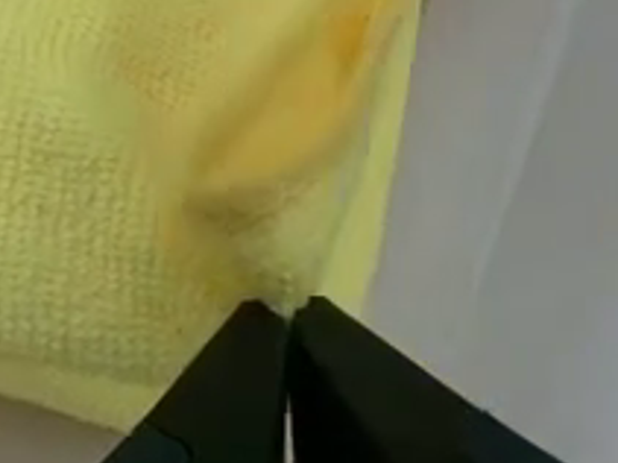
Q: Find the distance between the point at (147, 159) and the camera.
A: That's 0.136 m.
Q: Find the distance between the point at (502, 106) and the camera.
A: That's 0.206 m.
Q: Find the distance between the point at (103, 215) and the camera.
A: That's 0.130 m.
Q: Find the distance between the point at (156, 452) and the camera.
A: That's 0.068 m.
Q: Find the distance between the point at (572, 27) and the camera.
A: That's 0.220 m.
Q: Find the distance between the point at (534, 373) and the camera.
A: That's 0.193 m.
